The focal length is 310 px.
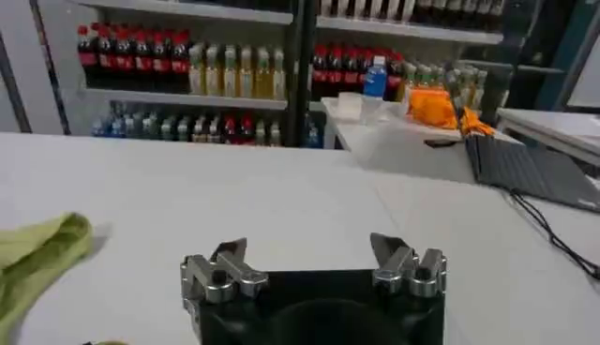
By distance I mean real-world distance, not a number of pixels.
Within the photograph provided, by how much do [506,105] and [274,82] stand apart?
208.8cm

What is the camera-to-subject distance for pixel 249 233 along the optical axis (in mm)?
447

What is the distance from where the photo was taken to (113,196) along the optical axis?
50.2cm

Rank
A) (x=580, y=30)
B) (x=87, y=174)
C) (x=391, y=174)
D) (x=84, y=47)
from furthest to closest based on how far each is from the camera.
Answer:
(x=580, y=30), (x=84, y=47), (x=391, y=174), (x=87, y=174)

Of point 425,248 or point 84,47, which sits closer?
point 425,248

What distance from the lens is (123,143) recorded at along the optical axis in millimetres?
692

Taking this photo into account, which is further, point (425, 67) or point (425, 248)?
point (425, 67)

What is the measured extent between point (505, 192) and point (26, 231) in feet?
2.685

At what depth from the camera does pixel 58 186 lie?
0.516 metres

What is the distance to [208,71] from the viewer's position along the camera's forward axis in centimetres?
134.8

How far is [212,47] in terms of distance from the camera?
4.532 feet

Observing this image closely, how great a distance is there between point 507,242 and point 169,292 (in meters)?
0.491

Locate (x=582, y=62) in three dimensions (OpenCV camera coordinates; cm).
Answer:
(201.0, -83.6, 221.6)

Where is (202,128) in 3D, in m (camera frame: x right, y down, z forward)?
(-0.475, -0.232, 1.450)

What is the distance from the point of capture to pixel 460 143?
91.2cm

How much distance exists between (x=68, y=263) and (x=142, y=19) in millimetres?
1508

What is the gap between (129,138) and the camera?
1.387 meters

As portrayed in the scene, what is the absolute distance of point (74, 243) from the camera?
0.391 metres

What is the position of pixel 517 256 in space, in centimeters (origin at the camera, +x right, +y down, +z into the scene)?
(31.5, 11.5, 45.4)

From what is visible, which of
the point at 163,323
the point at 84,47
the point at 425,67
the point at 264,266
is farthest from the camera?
the point at 425,67

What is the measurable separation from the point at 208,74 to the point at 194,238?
110.0 centimetres

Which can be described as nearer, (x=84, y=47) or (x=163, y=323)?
(x=163, y=323)

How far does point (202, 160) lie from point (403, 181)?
425 mm
